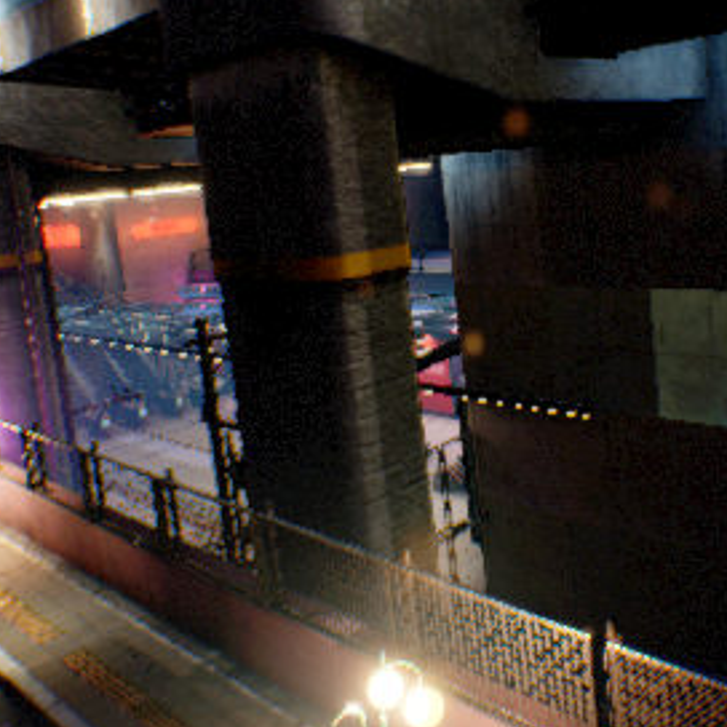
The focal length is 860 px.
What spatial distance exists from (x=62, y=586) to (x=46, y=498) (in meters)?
1.93

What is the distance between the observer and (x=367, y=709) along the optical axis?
32.8 ft

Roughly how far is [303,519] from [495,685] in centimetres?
566

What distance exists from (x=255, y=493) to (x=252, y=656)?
305 centimetres

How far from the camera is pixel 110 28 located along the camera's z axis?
16260 millimetres

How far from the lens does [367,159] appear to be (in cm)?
1157

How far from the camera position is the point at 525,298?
844 inches

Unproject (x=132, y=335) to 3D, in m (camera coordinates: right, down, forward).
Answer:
(-14.31, -2.26, 57.90)

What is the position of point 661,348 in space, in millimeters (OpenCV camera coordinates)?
(6771, -372, 18640)

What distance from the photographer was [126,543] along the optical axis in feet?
46.8

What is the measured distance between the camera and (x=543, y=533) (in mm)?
22918

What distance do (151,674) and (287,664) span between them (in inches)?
84.6

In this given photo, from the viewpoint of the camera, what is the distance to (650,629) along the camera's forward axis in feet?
68.5

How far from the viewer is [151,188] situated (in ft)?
83.6

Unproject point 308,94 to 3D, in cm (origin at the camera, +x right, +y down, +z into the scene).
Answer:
(-68, -357, 1108)

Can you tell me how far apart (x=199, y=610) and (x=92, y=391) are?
42.7 meters

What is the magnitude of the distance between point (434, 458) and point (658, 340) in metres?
19.4

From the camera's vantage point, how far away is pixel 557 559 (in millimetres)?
22770
